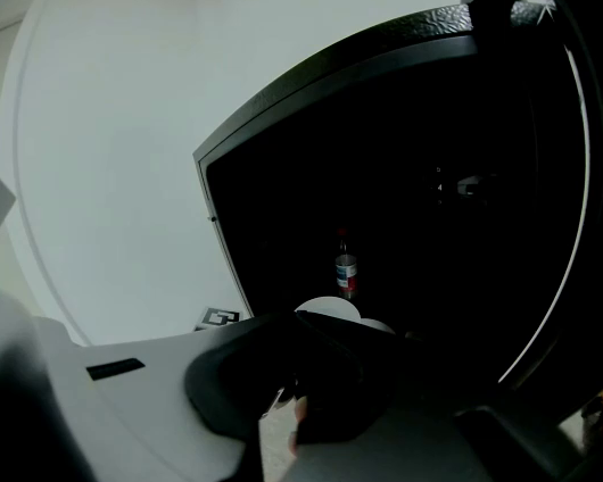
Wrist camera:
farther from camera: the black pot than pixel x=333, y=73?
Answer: I can't see the black pot here.
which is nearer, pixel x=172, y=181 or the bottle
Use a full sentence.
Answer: Of the two, pixel x=172, y=181 and the bottle, the one nearest the camera is the bottle.
